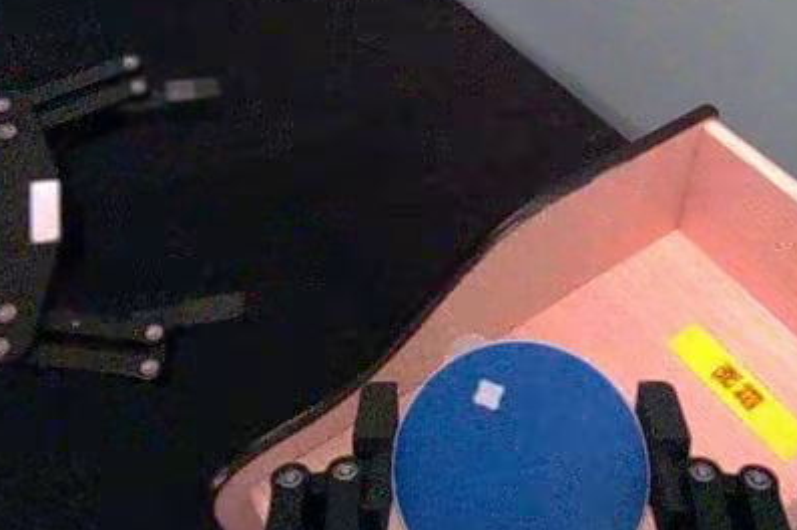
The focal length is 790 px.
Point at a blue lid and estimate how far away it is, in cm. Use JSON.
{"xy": [516, 452], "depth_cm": 15.2}
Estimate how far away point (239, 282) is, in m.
0.38
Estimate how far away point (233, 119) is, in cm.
46.7
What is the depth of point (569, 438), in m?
0.15
